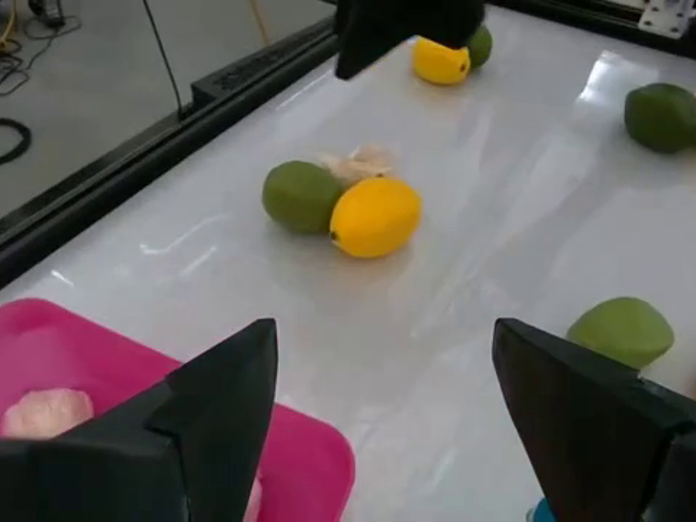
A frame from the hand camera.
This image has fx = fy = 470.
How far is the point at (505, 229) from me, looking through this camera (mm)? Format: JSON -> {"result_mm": 364}
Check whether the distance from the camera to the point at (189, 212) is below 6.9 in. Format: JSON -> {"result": false}
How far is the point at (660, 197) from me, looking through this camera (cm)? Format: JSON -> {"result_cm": 39.7}
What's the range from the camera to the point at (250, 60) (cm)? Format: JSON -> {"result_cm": 106.9}
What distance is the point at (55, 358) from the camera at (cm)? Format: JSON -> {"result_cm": 24.0}
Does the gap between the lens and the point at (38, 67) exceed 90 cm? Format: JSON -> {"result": true}
